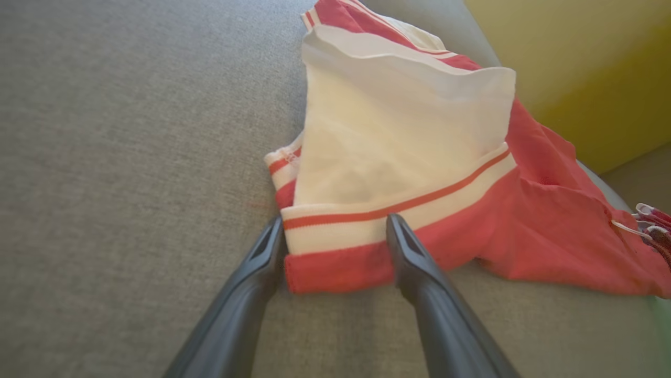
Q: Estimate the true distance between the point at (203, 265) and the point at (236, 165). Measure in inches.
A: roughly 1.6 inches
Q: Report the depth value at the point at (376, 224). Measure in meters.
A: 0.109 meters, roughly.
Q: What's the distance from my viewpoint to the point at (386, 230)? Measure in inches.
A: Somewhere near 4.1 inches.
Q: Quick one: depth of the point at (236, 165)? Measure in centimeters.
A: Depth: 10.4 centimeters.
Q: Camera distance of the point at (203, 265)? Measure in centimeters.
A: 8.3 centimeters, roughly.
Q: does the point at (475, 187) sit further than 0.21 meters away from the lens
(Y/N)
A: N
